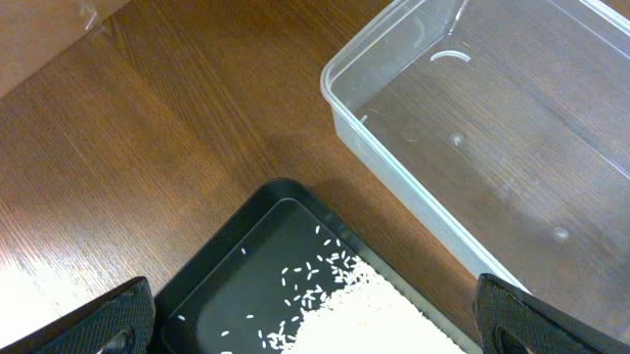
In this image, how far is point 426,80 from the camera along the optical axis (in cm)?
32.5

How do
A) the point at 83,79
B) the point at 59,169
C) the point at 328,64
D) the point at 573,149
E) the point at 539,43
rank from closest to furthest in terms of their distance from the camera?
the point at 328,64
the point at 539,43
the point at 573,149
the point at 59,169
the point at 83,79

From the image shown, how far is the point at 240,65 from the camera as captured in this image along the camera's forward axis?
34.5cm

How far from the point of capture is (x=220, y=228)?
27.5 centimetres

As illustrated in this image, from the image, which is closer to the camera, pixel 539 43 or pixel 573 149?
pixel 539 43

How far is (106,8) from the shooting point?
0.357 metres

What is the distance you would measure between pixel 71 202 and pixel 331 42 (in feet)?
0.995

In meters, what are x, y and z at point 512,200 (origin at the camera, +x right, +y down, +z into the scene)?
(0.177, 0.021, 0.294)

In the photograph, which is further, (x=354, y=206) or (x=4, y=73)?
(x=4, y=73)

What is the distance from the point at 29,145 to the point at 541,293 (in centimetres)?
50.2

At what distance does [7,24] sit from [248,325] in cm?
35.2

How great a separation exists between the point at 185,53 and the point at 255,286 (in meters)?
0.250

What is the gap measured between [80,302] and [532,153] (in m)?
0.432

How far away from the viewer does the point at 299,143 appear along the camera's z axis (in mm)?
320

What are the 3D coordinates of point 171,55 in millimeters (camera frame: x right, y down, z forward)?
(-153, -129, 352)

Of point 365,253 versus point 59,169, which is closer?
point 365,253

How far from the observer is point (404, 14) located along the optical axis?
9.69 inches

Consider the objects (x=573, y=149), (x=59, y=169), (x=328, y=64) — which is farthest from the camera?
(x=59, y=169)

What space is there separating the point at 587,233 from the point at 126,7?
514mm

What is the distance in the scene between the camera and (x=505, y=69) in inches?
12.61

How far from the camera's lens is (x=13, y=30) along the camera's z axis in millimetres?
312

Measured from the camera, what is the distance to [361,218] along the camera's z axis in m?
0.300

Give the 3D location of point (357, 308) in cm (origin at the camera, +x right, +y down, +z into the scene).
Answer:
(3.6, 11.1, 27.9)
